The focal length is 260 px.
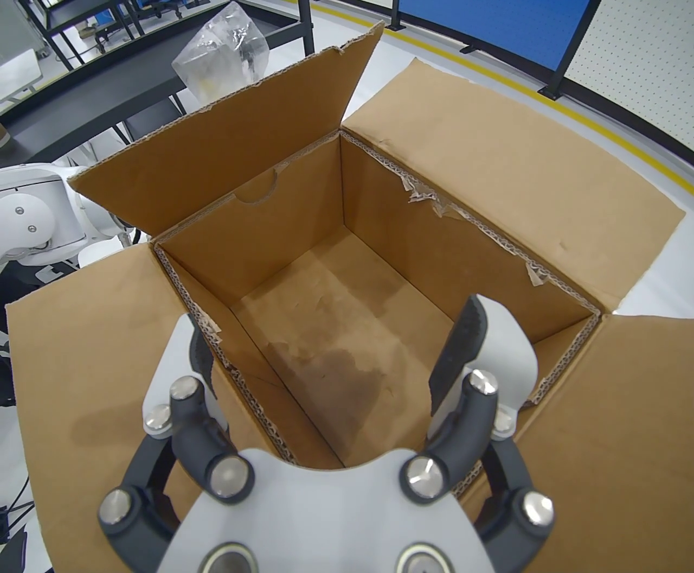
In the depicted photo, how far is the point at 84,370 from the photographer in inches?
6.59

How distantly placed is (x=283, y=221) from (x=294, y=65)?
0.179 metres

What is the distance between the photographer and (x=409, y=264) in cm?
33.8

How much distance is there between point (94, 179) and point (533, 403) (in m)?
0.297

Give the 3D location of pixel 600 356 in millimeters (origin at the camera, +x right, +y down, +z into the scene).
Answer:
(170, 44, 159)

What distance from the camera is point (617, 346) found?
0.513ft

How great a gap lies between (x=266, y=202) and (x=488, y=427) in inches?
11.12

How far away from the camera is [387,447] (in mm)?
281

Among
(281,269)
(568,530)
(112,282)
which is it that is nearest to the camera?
(568,530)

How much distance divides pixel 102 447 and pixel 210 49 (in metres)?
0.293

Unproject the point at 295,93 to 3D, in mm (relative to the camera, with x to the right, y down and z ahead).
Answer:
(-33, -146, 189)

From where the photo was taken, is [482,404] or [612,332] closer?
[482,404]

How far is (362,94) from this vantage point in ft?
5.308

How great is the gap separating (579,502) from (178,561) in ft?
0.553

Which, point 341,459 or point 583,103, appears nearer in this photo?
point 341,459

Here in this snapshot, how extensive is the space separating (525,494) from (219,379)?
169mm

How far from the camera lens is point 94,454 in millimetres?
143

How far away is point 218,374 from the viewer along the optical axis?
17.5cm

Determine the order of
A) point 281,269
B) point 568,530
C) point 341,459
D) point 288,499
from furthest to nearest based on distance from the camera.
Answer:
point 281,269 → point 341,459 → point 568,530 → point 288,499

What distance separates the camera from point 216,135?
178mm

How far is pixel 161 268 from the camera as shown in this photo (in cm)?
21.9

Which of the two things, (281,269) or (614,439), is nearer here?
(614,439)

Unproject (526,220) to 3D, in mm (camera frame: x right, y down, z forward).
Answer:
(151, -54, 203)
